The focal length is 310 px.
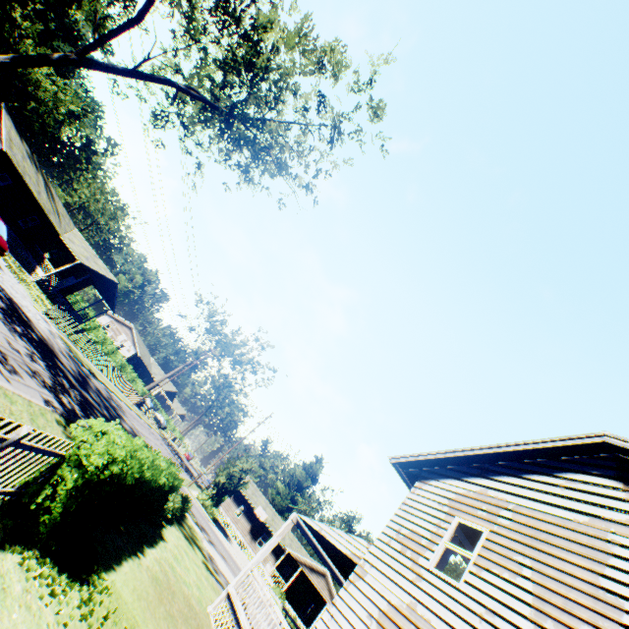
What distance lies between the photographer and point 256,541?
4431 centimetres

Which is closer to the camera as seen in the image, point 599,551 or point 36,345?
point 599,551

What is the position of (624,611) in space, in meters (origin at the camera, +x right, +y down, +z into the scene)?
(5.35, 5.13, 5.43)

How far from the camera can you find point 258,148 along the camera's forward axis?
72.2 feet

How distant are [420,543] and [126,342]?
205ft

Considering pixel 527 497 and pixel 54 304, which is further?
pixel 54 304

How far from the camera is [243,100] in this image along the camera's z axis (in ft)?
67.1

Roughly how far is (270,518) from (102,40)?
178 feet

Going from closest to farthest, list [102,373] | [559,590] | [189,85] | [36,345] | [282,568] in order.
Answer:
1. [559,590]
2. [36,345]
3. [189,85]
4. [102,373]
5. [282,568]

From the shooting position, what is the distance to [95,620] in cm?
546

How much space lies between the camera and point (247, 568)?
12.4 meters

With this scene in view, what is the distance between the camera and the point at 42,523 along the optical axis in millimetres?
5148

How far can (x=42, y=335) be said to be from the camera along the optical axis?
17.5 metres

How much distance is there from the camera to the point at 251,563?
12555 mm

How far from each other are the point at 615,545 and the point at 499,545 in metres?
2.24

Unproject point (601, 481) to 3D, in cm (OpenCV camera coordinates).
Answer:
(684, 397, 749)

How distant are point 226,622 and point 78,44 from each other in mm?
100601

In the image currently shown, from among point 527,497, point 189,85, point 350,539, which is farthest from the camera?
point 189,85

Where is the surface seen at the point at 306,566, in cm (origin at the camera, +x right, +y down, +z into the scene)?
(-106, 3211, 4006)

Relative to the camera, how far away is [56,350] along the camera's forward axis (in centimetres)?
1830

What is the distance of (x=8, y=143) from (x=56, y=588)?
36242 millimetres

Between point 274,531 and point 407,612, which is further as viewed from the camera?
point 274,531

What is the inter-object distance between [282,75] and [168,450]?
46348 millimetres
